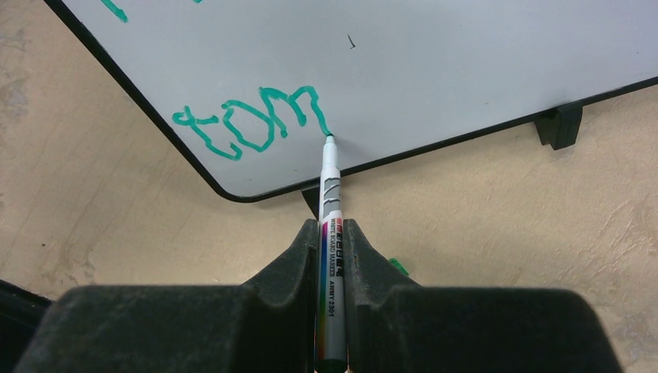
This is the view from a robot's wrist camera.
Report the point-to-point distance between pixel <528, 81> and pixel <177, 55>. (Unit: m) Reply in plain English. Straight-line distance, pixel <528, 81> to pixel <177, 55>: 0.179 meters.
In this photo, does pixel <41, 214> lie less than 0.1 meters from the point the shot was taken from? nope
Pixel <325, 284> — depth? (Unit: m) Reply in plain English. In this image, the depth of pixel <325, 284> is roughly 0.113 meters.
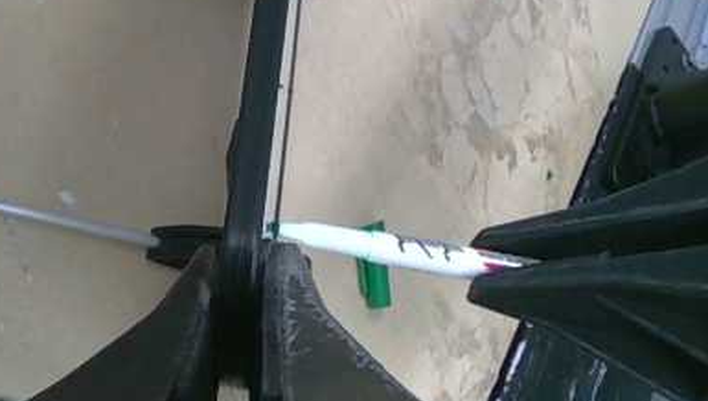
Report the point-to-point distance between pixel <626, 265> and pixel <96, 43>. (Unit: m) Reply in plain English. Straight-line distance, pixel <626, 265> to pixel <96, 43>: 0.218 meters.
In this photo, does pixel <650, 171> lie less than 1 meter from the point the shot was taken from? yep
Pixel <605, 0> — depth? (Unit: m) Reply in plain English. In this image, the depth of pixel <605, 0> is roughly 0.632 meters.
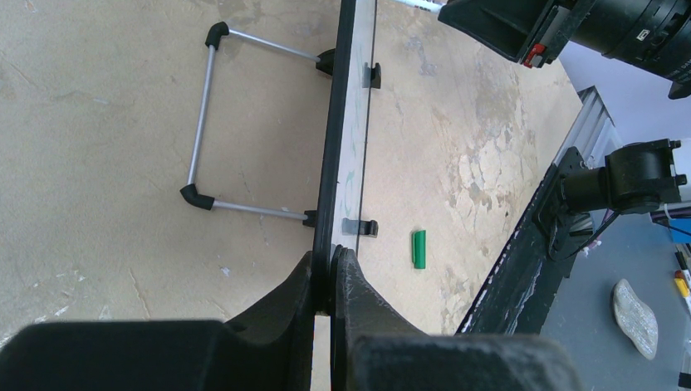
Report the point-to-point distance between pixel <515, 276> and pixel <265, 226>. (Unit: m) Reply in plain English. Straight-line distance, pixel <515, 276> to pixel <265, 226>: 0.344 meters.
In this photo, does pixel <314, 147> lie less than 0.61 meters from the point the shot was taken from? yep
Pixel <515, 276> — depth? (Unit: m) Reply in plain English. In this image, the depth of pixel <515, 276> is roughly 0.465 meters.
